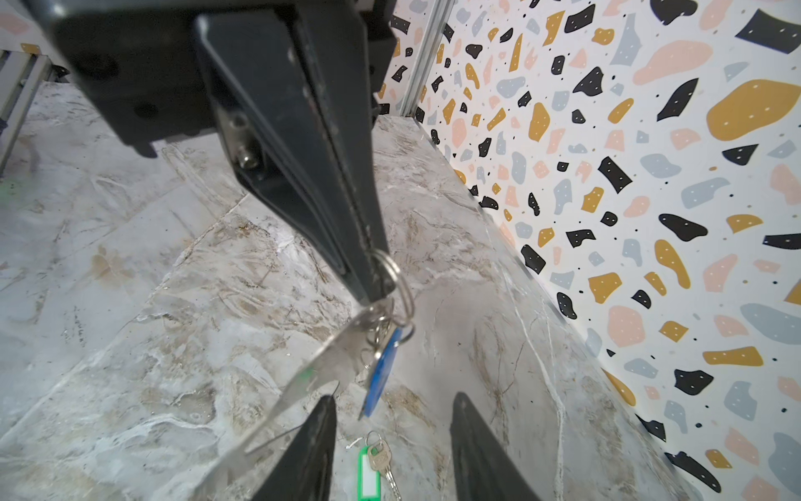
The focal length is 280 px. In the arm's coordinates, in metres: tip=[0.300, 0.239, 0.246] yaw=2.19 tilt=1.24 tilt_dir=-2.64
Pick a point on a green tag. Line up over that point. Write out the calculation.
Green tag: at (374, 479)
Going straight down, the gripper lands at: (308, 485)
Offset right in the picture: about 0.060 m
Offset up in the picture: about 0.005 m
Picture right, in the arm's axes = (cos(yaw), sin(yaw)) = (cos(2.19), sin(2.19)) = (-0.580, 0.814)
Picture up, in the arm's axes = (-sin(yaw), cos(yaw)) = (-0.814, -0.580)
Move = offset right * picture right + offset up * picture up = 0.060 * (-0.580, 0.814) + 0.005 * (-0.814, -0.580) = (-0.039, 0.046) m
Target = tip + move = (0.300, 0.239) + (-0.039, 0.046) = (0.261, 0.285) m
Distance to move = sqrt((-0.039)^2 + 0.046^2) = 0.060 m
Already lined up (within 0.02 m)? 0.060 >= 0.02, so no
